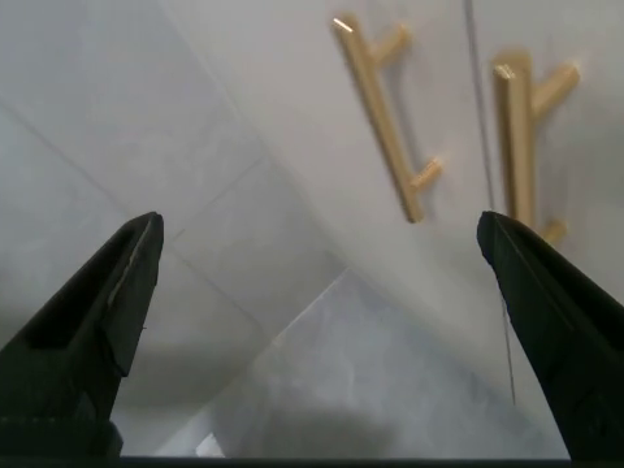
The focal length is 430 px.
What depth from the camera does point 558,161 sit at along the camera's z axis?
8.31 inches

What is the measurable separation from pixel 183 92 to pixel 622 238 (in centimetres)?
52.7

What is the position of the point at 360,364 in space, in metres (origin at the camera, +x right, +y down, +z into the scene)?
(0.092, 0.249, 0.814)

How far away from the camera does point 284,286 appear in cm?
86.8

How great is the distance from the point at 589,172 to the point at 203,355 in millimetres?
788

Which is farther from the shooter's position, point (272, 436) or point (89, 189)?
point (272, 436)

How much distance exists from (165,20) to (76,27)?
10.4 cm

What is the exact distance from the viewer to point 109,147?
0.562 meters

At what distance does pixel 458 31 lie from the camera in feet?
0.647

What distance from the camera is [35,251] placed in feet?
1.908

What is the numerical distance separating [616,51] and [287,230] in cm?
67.4

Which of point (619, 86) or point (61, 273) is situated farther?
point (61, 273)

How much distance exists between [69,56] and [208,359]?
60.7 centimetres

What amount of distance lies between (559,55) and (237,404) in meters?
0.870

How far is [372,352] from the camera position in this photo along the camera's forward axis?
81.5 cm

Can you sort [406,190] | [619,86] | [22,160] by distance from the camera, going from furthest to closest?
1. [22,160]
2. [406,190]
3. [619,86]

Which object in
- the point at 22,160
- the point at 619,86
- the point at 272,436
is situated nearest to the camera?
the point at 619,86

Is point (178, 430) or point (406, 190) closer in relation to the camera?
point (406, 190)

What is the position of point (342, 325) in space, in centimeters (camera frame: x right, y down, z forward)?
(6.1, 18.6, 86.8)

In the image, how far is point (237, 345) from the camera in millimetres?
891

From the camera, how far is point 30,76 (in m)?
0.477

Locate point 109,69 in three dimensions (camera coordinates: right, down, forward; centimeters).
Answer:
(-25.2, -20.5, 51.6)

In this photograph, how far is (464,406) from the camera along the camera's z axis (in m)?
0.710
